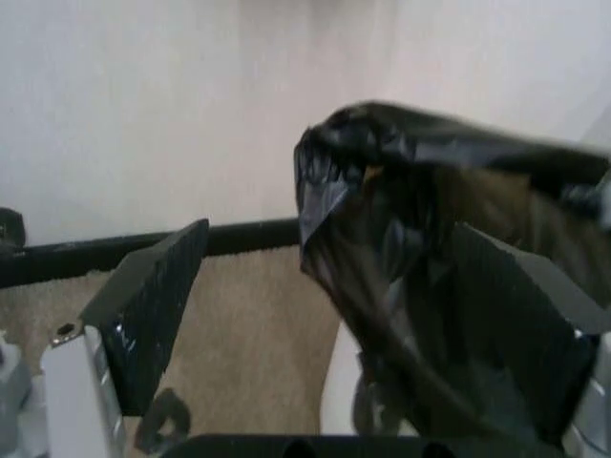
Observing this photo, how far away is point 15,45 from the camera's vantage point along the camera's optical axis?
0.324 meters

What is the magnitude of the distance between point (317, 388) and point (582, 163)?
0.376 metres

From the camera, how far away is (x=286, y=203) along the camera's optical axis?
57.5 cm

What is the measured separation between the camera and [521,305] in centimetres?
8.7

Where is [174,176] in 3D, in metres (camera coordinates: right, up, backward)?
(-0.199, 0.062, -0.467)

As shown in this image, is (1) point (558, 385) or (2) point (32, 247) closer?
(1) point (558, 385)

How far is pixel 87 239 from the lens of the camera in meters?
0.474

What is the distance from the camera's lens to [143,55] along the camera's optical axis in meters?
0.368

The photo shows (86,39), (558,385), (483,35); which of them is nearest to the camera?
(558,385)

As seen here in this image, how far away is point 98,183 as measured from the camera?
43.4 cm

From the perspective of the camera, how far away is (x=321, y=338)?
0.524m

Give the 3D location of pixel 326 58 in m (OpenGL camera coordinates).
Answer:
(0.031, 0.188, -0.448)

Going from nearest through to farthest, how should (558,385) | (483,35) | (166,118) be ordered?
(558,385), (166,118), (483,35)

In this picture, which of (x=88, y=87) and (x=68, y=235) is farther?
(x=68, y=235)

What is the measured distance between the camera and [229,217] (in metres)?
0.546

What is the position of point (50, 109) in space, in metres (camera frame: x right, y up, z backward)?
(-0.306, 0.110, -0.365)

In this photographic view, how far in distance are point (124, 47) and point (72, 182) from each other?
0.168 metres

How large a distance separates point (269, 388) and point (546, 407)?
0.421 metres

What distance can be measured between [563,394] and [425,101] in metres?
0.541

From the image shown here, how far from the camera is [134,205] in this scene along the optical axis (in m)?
0.471

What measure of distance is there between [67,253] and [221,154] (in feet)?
0.857

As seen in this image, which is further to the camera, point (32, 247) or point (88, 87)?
point (32, 247)

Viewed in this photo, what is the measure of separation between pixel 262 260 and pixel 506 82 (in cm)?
53.3
